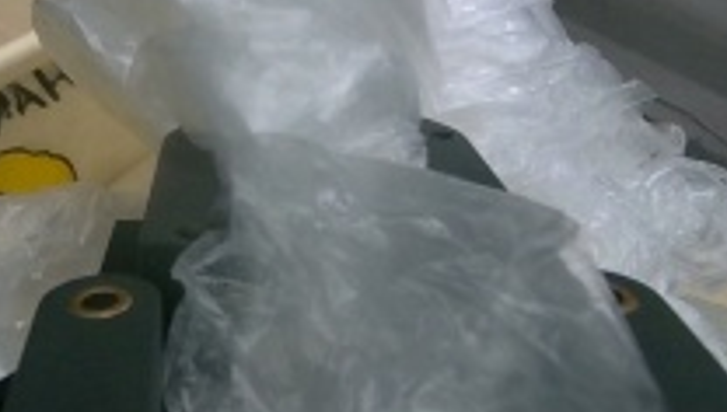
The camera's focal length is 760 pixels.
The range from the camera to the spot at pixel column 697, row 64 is one hundred eighty centimetres.
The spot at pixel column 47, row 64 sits twenty-four centimetres from the camera.
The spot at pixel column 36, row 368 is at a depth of six centimetres.
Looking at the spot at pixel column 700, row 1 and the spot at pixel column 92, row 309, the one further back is the spot at pixel column 700, row 1.
